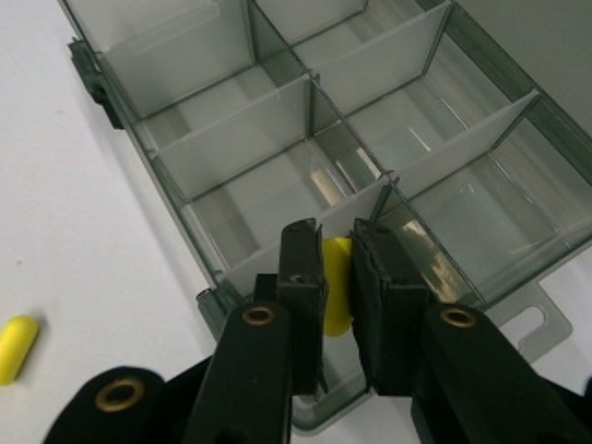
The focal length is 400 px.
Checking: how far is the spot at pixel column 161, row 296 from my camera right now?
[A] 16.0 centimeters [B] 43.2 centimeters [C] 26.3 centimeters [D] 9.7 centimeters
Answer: A
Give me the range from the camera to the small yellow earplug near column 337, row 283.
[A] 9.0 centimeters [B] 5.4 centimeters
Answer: A
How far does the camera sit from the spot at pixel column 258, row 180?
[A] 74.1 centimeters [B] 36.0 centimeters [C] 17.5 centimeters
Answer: C
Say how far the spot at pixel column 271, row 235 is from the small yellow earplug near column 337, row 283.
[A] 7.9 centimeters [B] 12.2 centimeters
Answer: A
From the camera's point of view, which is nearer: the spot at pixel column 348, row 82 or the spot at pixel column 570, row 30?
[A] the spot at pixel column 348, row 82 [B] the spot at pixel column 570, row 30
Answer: A
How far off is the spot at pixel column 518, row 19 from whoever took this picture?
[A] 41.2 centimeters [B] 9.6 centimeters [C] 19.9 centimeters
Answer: C
